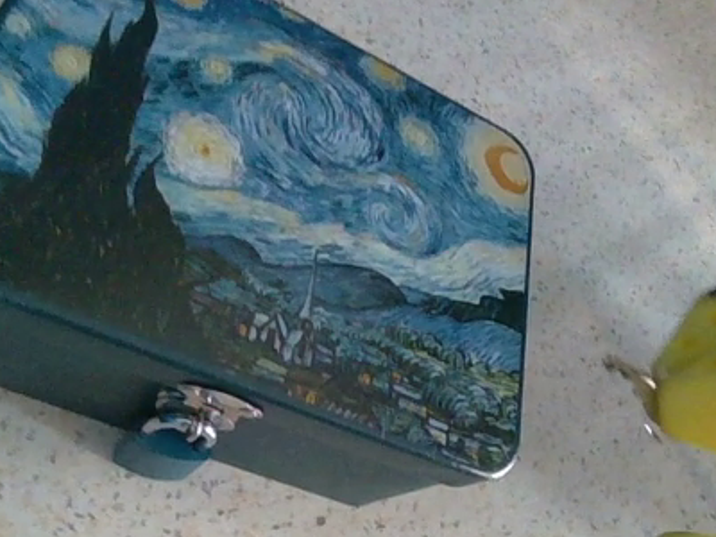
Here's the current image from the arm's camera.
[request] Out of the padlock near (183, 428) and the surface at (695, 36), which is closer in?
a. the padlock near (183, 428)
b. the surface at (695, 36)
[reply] a
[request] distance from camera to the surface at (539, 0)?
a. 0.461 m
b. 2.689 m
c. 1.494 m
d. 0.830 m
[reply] a
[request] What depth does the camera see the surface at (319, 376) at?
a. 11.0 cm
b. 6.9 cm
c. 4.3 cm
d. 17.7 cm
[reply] d
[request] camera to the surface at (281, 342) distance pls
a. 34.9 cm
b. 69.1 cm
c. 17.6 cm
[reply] c
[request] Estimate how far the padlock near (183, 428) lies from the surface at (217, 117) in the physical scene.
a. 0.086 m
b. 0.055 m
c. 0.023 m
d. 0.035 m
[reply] a
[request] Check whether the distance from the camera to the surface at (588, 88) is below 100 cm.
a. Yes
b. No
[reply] a
